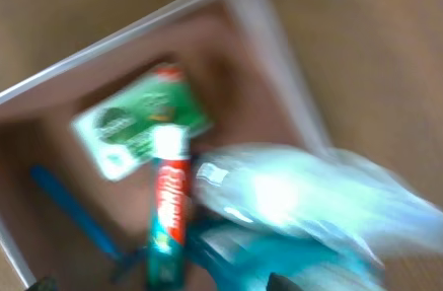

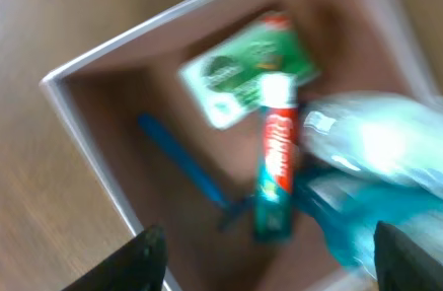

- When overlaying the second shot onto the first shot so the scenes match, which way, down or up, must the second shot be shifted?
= down
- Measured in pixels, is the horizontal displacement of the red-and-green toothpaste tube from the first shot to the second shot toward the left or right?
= right
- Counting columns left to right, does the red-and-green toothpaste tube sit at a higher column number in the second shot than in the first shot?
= yes
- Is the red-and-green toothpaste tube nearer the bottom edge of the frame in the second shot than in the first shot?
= no
